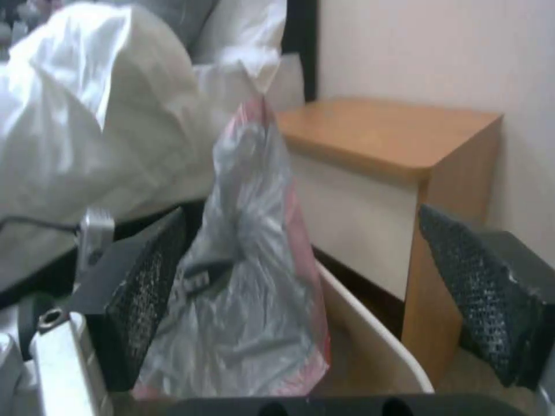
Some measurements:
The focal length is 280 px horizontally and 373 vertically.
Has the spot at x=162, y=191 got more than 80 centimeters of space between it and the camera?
No.
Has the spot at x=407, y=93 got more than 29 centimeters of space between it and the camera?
Yes.
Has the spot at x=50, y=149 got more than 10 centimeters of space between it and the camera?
Yes.
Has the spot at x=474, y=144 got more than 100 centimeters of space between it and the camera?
No.
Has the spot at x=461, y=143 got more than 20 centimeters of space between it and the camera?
Yes.
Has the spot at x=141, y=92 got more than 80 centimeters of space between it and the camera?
No.
